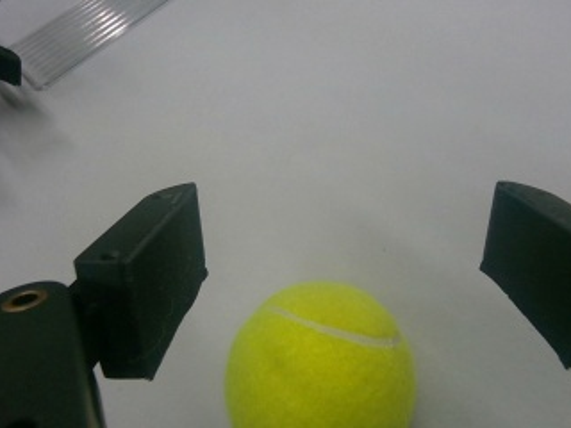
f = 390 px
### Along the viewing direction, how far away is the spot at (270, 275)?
19.5 cm

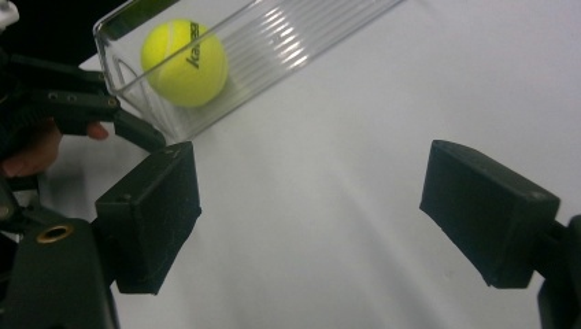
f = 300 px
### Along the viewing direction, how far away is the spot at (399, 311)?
15.5 cm

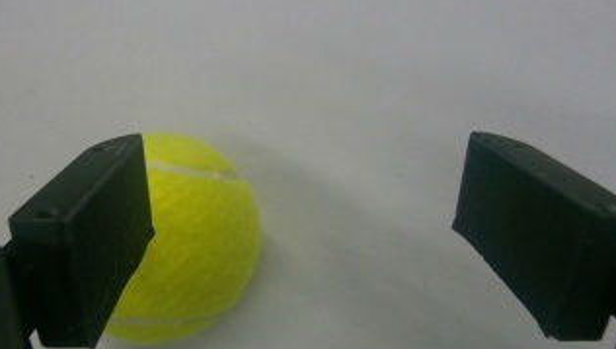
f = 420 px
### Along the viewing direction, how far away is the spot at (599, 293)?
7.6 cm

